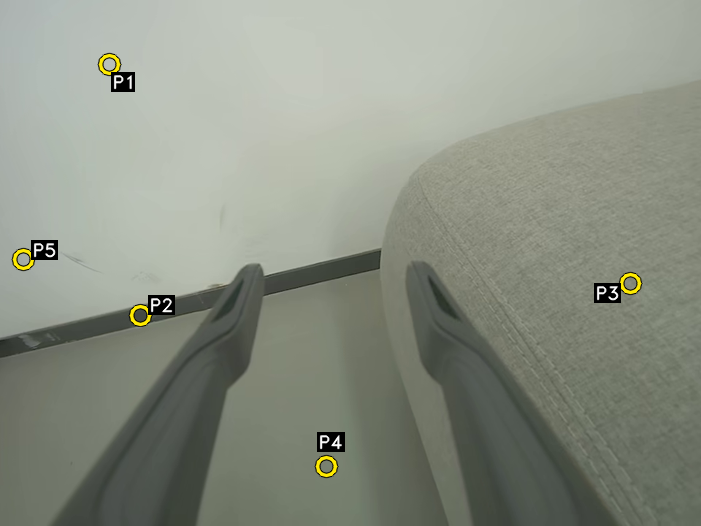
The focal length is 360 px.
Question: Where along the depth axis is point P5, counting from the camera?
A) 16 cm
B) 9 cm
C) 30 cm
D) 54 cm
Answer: D

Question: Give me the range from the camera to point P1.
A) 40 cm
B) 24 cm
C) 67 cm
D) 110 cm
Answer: A

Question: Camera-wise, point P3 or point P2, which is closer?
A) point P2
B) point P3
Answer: B

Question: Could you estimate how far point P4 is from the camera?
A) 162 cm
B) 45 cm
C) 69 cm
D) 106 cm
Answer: B

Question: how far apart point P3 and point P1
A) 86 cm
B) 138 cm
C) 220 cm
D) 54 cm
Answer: D

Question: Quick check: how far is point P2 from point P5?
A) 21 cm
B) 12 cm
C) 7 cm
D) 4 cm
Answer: A

